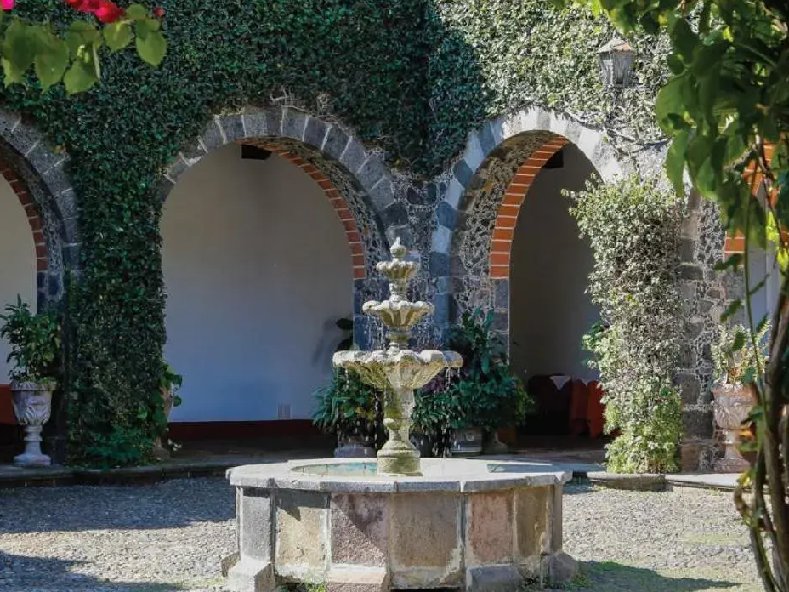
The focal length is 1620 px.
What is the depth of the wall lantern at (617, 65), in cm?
1106.2
